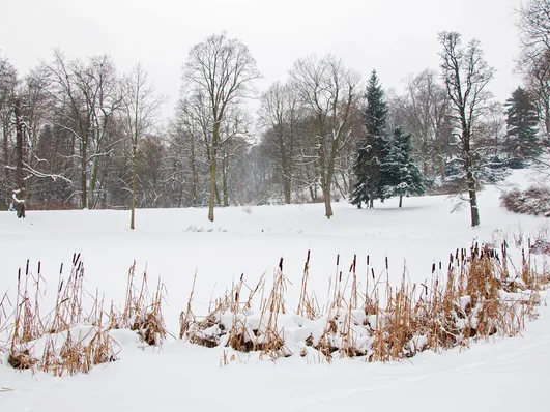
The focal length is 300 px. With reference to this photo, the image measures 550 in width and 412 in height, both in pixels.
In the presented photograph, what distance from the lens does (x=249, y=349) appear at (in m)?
2.67

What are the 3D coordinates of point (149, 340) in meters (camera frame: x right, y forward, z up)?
(-1.16, 2.76, -1.24)

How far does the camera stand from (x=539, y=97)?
18993 millimetres

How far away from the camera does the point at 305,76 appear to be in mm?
21195

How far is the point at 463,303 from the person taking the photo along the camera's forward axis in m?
3.20

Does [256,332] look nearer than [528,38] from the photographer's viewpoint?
Yes

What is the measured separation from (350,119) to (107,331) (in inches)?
1064

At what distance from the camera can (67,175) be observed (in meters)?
27.6

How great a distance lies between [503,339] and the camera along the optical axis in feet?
8.92

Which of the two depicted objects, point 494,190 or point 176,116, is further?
point 176,116

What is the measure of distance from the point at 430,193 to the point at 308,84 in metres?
17.6

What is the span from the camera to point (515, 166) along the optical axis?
102 feet

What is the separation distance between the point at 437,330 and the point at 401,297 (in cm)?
44

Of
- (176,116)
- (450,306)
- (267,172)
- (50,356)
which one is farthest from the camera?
(267,172)

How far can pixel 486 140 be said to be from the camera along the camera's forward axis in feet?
54.8

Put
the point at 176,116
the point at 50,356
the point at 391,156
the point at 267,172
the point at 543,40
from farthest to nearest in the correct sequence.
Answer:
the point at 267,172 > the point at 176,116 > the point at 391,156 > the point at 543,40 > the point at 50,356

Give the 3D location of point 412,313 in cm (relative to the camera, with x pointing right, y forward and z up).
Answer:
(140, 300, -109)

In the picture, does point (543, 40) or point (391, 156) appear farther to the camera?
point (391, 156)

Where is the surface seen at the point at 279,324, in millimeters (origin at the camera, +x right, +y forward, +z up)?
(41, 2791, -1113)

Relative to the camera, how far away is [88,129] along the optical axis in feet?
73.5

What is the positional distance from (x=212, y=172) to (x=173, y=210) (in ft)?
14.4

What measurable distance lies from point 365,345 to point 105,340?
7.19ft

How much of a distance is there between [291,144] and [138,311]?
27091 mm
